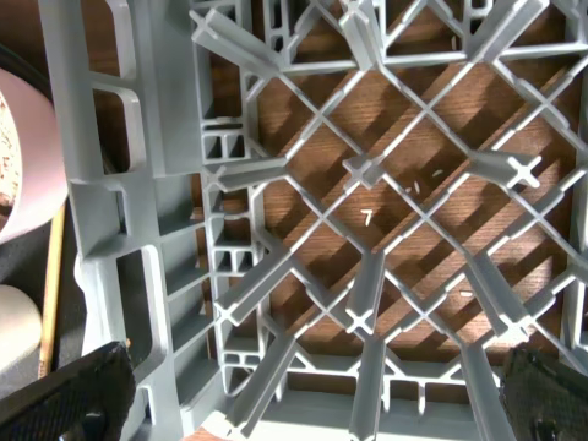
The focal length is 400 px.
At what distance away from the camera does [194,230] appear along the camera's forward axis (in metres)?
0.250

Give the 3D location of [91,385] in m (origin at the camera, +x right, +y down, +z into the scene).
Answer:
(-0.040, 0.032, 0.080)

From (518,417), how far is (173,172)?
178mm

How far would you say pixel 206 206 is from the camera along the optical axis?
0.237 meters

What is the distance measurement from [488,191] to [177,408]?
0.205 m

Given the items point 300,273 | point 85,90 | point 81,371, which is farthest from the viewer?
point 300,273

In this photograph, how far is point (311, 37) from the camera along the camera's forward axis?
0.215 meters

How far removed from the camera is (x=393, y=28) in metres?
0.193

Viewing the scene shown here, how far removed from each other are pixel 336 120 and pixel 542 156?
0.111m

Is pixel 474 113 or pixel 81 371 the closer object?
pixel 81 371

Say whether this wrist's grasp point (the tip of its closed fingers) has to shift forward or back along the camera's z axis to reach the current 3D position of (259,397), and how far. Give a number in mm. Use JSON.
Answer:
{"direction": "forward", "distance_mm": 91}

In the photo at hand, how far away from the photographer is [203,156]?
233mm

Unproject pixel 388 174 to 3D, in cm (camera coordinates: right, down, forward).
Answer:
(5.4, -2.6, 22.3)

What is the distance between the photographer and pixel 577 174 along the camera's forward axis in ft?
0.599

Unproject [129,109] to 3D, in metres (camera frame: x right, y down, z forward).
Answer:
(-0.076, -0.051, 0.189)

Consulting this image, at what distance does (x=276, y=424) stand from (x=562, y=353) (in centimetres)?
16.6

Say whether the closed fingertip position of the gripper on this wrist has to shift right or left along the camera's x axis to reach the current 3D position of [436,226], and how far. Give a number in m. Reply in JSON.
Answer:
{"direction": "right", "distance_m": 0.069}

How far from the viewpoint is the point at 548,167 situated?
0.654 ft

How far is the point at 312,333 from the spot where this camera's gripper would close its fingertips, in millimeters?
163

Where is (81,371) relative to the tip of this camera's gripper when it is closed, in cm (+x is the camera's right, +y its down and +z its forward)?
(-4.6, -0.6, -1.7)

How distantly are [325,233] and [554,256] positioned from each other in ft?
0.420

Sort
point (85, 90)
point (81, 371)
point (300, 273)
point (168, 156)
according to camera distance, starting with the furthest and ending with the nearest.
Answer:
point (300, 273) → point (168, 156) → point (85, 90) → point (81, 371)

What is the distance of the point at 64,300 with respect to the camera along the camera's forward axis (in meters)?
0.299

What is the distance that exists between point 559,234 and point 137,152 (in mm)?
209

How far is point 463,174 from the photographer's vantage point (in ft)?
0.641

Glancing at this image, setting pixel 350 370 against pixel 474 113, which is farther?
pixel 350 370

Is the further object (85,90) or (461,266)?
(461,266)
